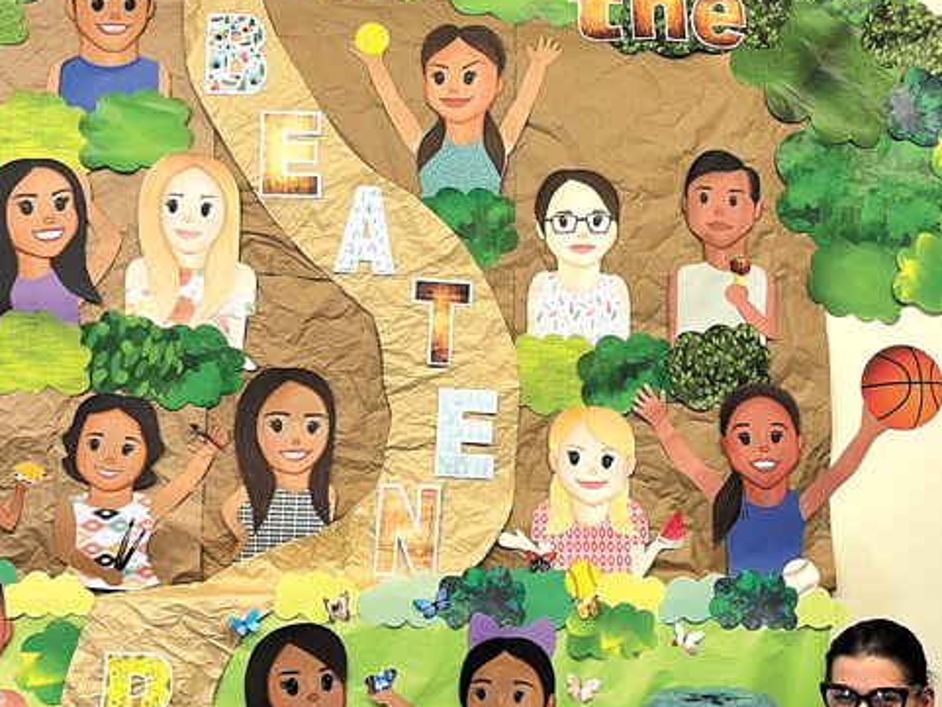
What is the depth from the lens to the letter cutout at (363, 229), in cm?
315.8
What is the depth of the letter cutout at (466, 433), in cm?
312.5
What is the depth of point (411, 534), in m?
3.08
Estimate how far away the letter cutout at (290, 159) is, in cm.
317.4
